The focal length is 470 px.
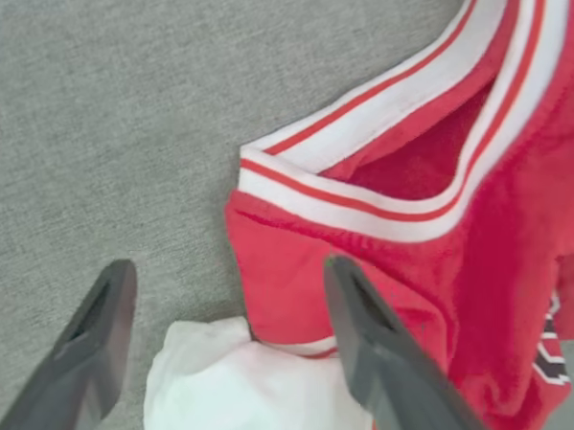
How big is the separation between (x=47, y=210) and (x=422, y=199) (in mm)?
131

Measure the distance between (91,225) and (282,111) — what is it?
0.080m

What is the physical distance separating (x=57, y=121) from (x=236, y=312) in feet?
0.316

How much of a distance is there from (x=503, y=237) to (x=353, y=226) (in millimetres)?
49

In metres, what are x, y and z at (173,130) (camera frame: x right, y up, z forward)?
(-0.040, 0.030, 0.162)

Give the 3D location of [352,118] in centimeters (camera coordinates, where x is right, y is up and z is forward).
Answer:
(2.3, 3.5, 17.1)

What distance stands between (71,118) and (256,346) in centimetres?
10.1

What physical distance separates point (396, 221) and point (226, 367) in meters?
0.073

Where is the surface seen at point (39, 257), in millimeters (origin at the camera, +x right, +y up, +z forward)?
(-89, -15, 161)

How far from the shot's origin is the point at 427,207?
161mm

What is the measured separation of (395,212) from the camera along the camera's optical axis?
16.0 centimetres

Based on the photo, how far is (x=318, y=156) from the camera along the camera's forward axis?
0.170 meters

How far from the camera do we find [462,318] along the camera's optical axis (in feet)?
0.554

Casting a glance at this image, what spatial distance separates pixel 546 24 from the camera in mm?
151

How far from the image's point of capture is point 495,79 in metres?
0.166

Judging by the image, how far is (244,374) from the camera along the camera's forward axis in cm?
15.3

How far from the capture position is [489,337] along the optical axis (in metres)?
0.163

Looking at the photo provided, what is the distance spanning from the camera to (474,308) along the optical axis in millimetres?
166
